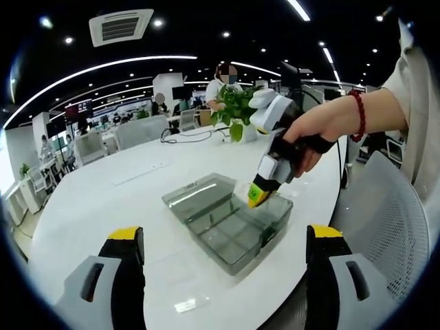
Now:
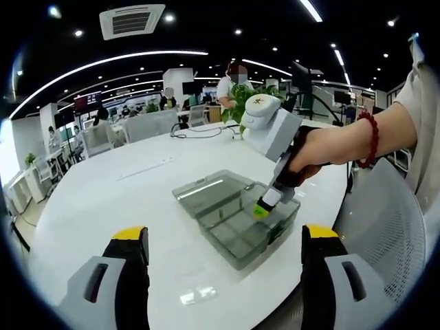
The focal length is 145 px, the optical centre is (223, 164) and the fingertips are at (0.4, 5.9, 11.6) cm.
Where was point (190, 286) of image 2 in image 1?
[183, 294]
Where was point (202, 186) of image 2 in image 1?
[193, 191]
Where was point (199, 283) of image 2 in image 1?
[191, 290]
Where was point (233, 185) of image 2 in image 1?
[223, 188]
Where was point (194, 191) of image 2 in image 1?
[185, 197]
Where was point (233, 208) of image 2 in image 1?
[224, 212]
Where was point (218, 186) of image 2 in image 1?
[209, 191]
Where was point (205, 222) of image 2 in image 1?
[196, 227]
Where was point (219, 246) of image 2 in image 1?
[210, 252]
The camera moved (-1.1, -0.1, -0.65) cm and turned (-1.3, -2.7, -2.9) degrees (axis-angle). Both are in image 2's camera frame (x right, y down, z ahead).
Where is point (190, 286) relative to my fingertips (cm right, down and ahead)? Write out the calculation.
Same point in image 1: (183, 294)
Lens distortion: too large to triangulate
Estimated depth ≈ 15.1 cm
Right of the camera ≈ -4.8 cm
Down from the camera ≈ 17.7 cm
From the fingertips = (right, down, depth) - fingertips = (-4.8, 17.7, 15.1) - (0.4, 5.9, 11.6) = (-5.2, 11.8, 3.5) cm
Would closing now pinch that exact spot? no
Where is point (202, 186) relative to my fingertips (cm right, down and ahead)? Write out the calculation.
Same point in image 1: (193, 191)
Lens distortion: small
With the camera's turn undone = (193, 191) rotated by (1.3, 2.7, 2.9) degrees = (199, 186)
Disparity in x = 199 - 202 = -3 px, too small to triangulate
Estimated depth ≈ 34.8 cm
Right of the camera ≈ -5.2 cm
Down from the camera ≈ 5.3 cm
From the fingertips = (right, down, depth) - fingertips = (-5.2, 5.3, 34.8) - (0.4, 5.9, 11.6) = (-5.6, -0.6, 23.2) cm
Would closing now pinch that exact spot? no
